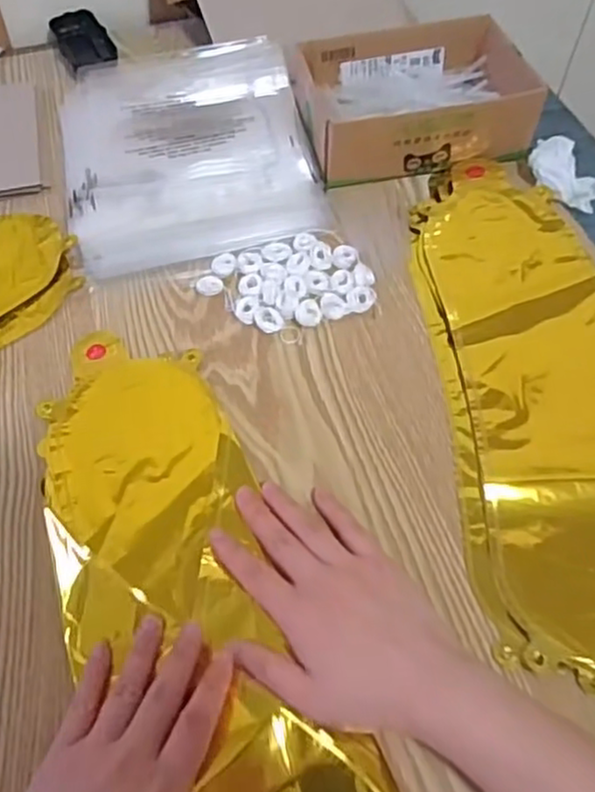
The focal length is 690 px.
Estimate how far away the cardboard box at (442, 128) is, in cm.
61.4
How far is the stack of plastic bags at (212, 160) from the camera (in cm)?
64.7
